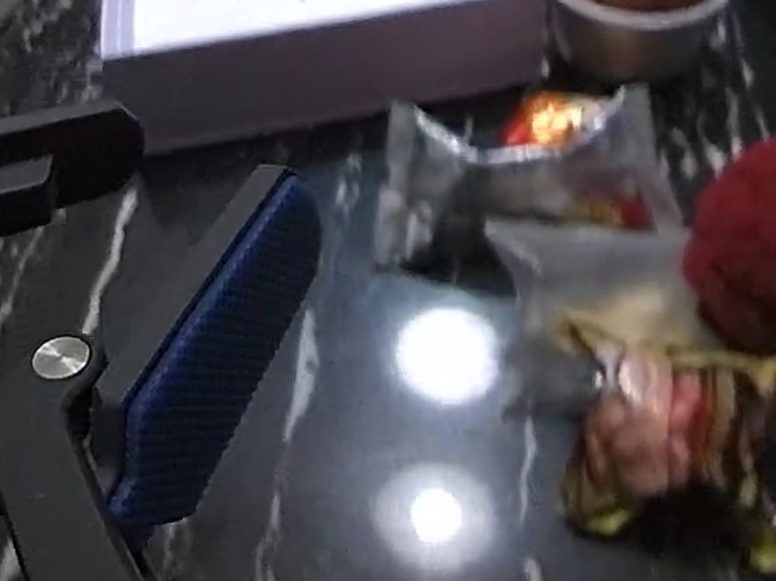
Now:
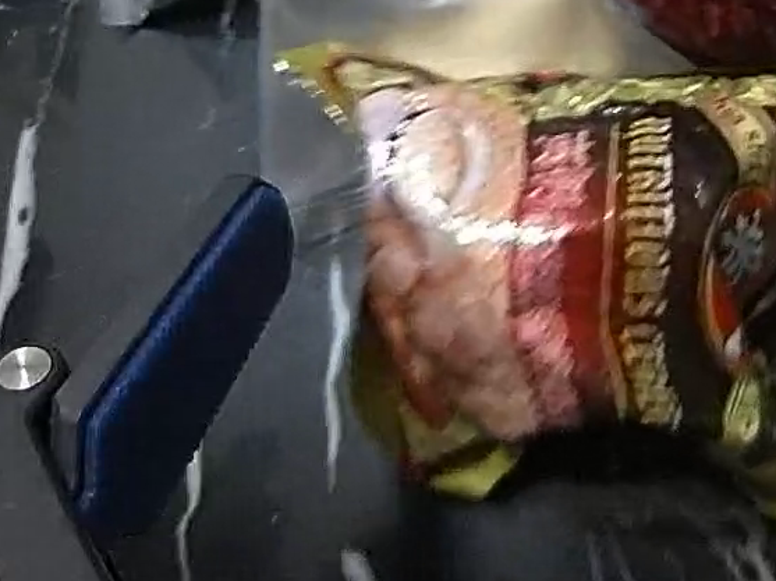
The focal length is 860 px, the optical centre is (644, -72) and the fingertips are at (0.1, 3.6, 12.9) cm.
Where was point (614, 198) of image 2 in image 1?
[711, 400]
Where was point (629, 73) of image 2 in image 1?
[710, 347]
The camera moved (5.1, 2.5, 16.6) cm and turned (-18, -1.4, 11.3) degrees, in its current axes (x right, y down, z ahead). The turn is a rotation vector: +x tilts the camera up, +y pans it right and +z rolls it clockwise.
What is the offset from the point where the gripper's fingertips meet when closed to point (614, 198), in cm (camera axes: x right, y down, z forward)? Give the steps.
Same point in image 1: (711, 400)
Lens distortion: too large to triangulate
Estimated depth ≈ 10.4 cm
Right of the camera = (x − centre x) × depth ÷ focal length = (614 − 644) × 10.4 ÷ 860 = -0.4 cm
Down from the camera = (y − centre y) × depth ÷ focal length = (198 − (-72)) × 10.4 ÷ 860 = 3.3 cm
Offset = (right, down, depth) − fingertips = (-0.4, 3.3, 10.4) − (0.1, 3.6, 12.9) = (-0.5, -0.3, -2.5) cm
Between the fingers? yes
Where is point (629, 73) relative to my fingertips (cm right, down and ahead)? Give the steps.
Same point in image 1: (710, 347)
Lens distortion: too large to triangulate
Estimated depth ≈ 16.3 cm
Right of the camera = (x − centre x) × depth ÷ focal length = (629 − 644) × 16.3 ÷ 860 = -0.3 cm
Down from the camera = (y − centre y) × depth ÷ focal length = (73 − (-72)) × 16.3 ÷ 860 = 2.7 cm
Offset = (right, down, depth) − fingertips = (-0.3, 2.7, 16.3) − (0.1, 3.6, 12.9) = (-0.4, -0.9, 3.4) cm
Between the fingers? no
